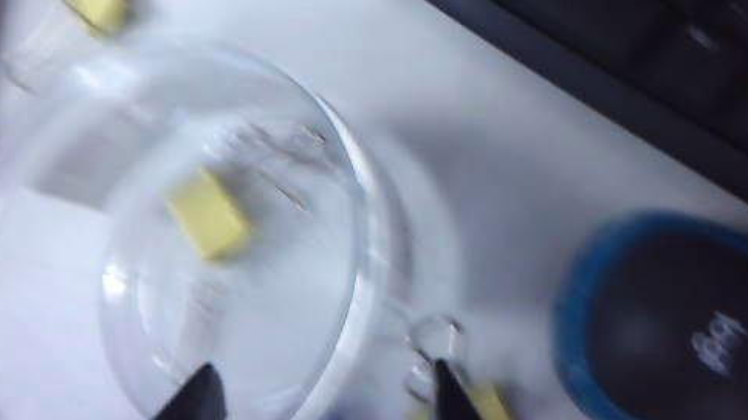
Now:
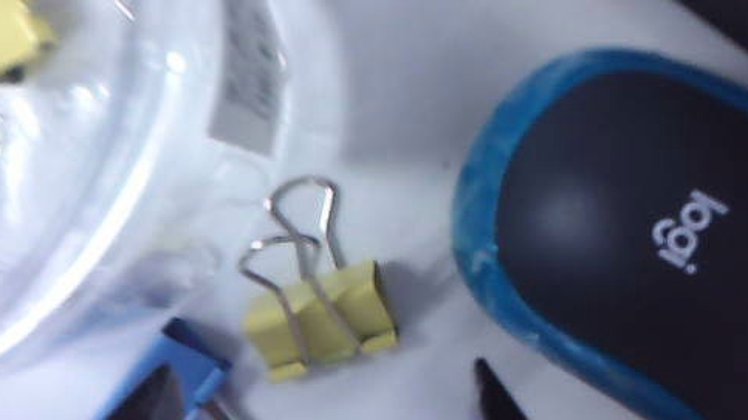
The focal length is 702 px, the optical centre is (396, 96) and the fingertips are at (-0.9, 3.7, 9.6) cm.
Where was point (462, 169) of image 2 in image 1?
[553, 306]
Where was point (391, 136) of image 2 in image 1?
[496, 283]
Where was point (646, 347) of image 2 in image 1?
out of view
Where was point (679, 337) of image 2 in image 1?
[722, 418]
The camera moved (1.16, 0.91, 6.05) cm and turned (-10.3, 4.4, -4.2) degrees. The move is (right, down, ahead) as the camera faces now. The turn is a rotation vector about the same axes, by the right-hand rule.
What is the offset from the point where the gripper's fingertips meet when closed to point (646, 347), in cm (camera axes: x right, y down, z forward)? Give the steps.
In image 1: out of view, so can't triangulate
Estimated depth: about 10.2 cm
Right of the camera = (x - centre x) * depth / focal length = (646 - 396) * 10.2 / 702 = 3.6 cm
Down from the camera = (y - centre y) * depth / focal length = (347 - 96) * 10.2 / 702 = 3.6 cm
Offset = (right, down, depth) - fingertips = (3.6, 3.6, 10.2) - (-0.9, 3.7, 9.6) = (4.5, -0.1, 0.6) cm
Between the fingers? maybe
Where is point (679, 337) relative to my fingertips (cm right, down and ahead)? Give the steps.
In image 1: (722, 418)
Lens distortion: small
Corrected for the turn = (722, 418) rotated by (10.3, -4.4, 4.2) degrees = (623, 287)
Disparity in x = 623 - 679 = -56 px
Pixels from centre = 623 - 396 = 227 px
Depth = (focal length * move right - pixels from centre * move ahead) / disparity = (702 * 1.16 - 227 * 6.05) / (-56) = (814.32 - 1373.35) / (-56) = -559.03 / (-56) = 10.0 cm
Right of the camera = (x - centre x) * depth / focal length = (679 - 396) * 10.0 / 702 = 4.0 cm
Down from the camera = (y - centre y) * depth / focal length = (337 - 96) * 10.0 / 702 = 3.4 cm
Offset = (right, down, depth) - fingertips = (4.0, 3.4, 10.0) - (-0.9, 3.7, 9.6) = (4.9, -0.3, 0.4) cm
Between the fingers? maybe
